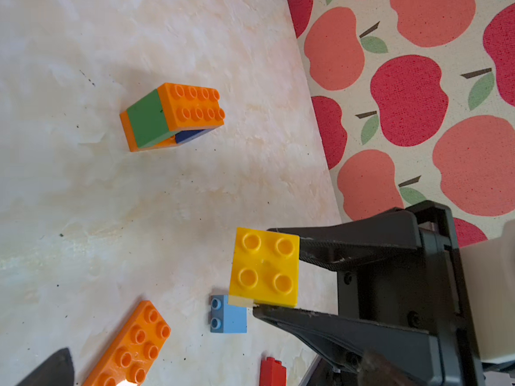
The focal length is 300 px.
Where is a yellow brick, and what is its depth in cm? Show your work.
Pixel: (264, 275)
Endpoints: (232, 263), (298, 271)
Span in the image = √((298 - 232)² + (271 - 263)²) = 66 px
Real span ≈ 2.9 cm
Depth = focal length × real span / span in the image = 300 × 2.9 / 66 = 13.2 cm
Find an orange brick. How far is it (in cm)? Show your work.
Pixel: (117, 376)
Endpoints: (111, 344), (148, 370)
Span in the image = √((148 - 111)² + (370 - 344)²) = 45 px
Real span ≈ 3.1 cm
Depth = focal length × real span / span in the image = 300 × 3.1 / 45 = 20.7 cm
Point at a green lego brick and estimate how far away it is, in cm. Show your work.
Pixel: (146, 116)
Endpoints: (139, 100), (158, 143)
Span in the image = √((158 - 139)² + (143 - 100)²) = 47 px
Real span ≈ 3.6 cm
Depth = focal length × real span / span in the image = 300 × 3.6 / 47 = 23.0 cm
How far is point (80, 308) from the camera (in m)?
0.19
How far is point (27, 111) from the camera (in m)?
0.19
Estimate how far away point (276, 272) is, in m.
0.13
